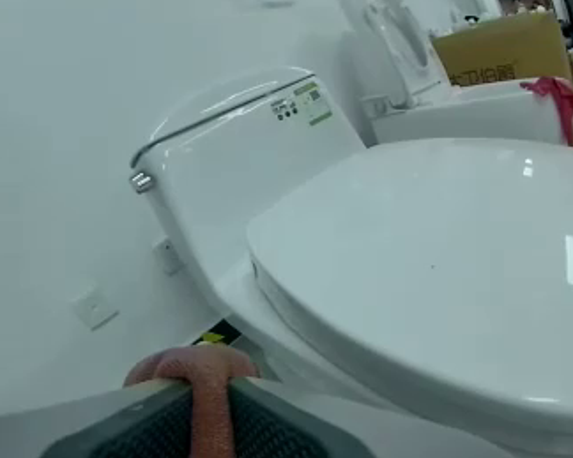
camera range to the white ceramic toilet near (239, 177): 406 millimeters.
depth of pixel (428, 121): 820 millimeters.
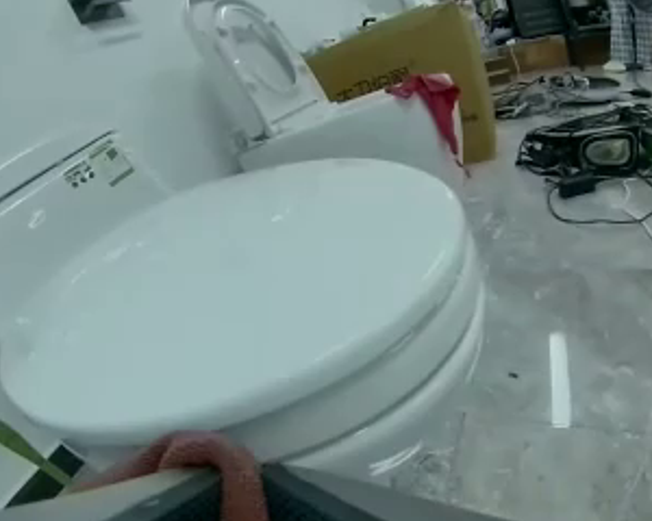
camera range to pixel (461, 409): 506 millimeters.
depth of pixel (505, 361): 559 millimeters.
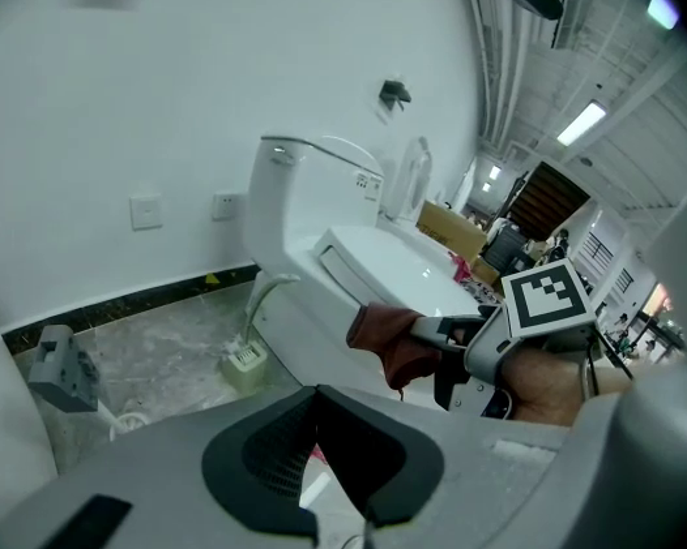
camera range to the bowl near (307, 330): 518 millimeters.
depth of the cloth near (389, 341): 252 millimeters.
